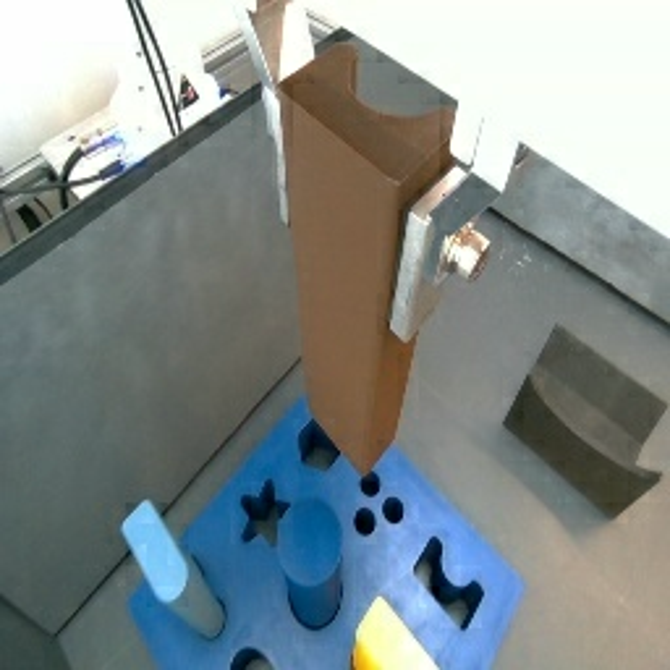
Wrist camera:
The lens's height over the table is 0.40m.
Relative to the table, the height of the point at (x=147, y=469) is 0.03m.
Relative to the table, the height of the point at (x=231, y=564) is 0.05m.
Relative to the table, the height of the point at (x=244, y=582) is 0.05m.
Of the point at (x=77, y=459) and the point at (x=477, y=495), the point at (x=77, y=459) is higher.
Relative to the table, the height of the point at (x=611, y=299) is 0.00m.
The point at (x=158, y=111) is 0.11m above the table.
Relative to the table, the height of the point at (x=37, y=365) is 0.12m.
